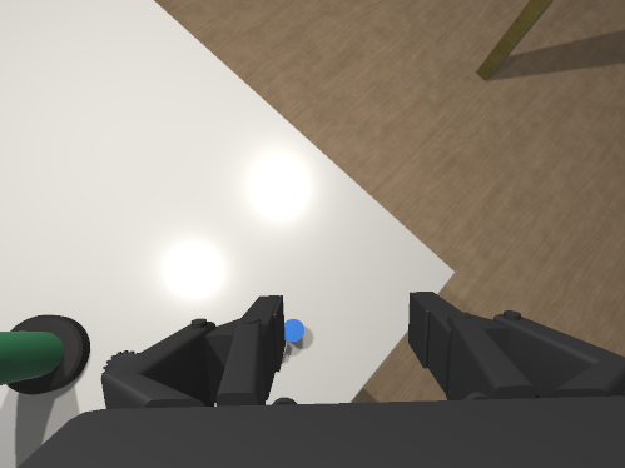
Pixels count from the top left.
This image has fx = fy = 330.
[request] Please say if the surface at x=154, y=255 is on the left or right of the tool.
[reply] Left.
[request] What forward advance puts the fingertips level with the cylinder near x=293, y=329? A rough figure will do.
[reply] Approx. 26 centimeters.
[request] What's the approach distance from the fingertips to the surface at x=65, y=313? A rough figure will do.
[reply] Approx. 27 centimeters.
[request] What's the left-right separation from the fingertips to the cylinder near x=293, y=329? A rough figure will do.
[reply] Left 4 centimeters.
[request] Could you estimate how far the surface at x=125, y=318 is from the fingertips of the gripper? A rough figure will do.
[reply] Approx. 39 centimeters.
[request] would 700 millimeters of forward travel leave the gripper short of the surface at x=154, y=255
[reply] No.
